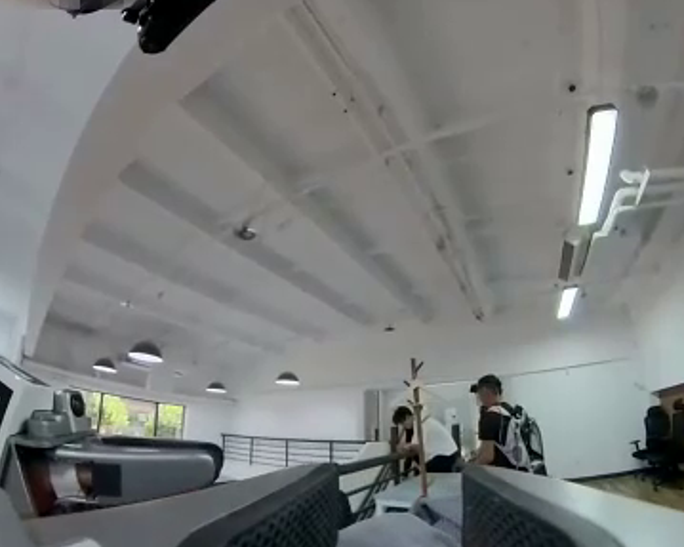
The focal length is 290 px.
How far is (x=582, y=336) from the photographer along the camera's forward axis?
4097 mm

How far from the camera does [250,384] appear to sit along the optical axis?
23.150 ft

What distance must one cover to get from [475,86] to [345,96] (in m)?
0.945

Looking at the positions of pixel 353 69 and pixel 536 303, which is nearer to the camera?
pixel 353 69

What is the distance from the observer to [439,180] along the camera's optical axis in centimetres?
263.8

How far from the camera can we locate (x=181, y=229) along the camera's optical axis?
3737mm

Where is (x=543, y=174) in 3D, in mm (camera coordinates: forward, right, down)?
(2347, 1895, -1041)

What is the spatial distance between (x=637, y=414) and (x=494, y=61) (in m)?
5.685

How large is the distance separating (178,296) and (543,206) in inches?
229.24

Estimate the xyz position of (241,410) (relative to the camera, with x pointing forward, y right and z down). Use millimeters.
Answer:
(6844, -2706, 3415)

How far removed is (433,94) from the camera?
1.968m

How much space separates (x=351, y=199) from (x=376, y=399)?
415.6 centimetres

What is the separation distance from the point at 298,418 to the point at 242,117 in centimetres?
585.3

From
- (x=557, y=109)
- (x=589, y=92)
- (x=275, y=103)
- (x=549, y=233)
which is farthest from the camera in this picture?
(x=549, y=233)

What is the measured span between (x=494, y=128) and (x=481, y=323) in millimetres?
4278

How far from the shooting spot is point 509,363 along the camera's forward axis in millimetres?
4713

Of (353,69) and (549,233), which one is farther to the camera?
(549,233)

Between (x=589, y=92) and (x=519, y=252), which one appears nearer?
(x=589, y=92)

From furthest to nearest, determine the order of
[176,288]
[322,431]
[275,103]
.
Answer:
[322,431], [176,288], [275,103]

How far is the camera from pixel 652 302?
2.812m

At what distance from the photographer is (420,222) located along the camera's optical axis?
10.665 feet

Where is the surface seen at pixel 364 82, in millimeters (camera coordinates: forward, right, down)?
(1944, 119, -1379)

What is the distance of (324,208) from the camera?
336.4cm
